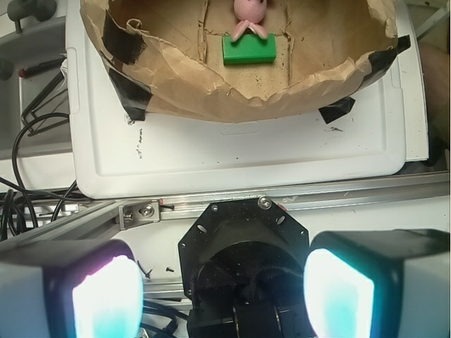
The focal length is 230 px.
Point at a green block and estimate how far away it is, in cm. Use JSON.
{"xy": [248, 50], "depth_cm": 26.6}
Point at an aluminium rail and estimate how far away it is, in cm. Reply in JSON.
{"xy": [190, 207], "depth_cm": 29.9}
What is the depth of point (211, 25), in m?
0.280
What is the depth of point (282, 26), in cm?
27.3
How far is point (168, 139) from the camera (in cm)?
29.2
